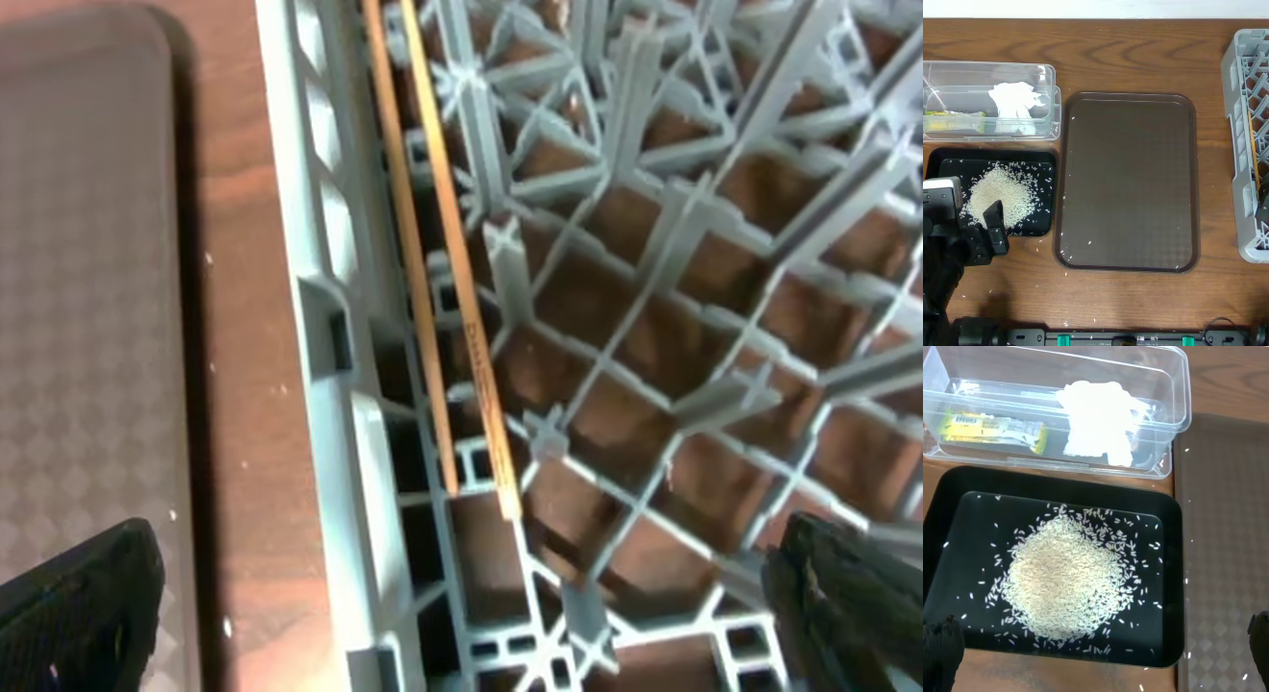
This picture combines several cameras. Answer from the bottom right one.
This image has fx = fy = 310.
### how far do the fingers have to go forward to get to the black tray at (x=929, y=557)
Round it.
About 20 centimeters along the axis.

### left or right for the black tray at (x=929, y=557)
Left, judging by the image.

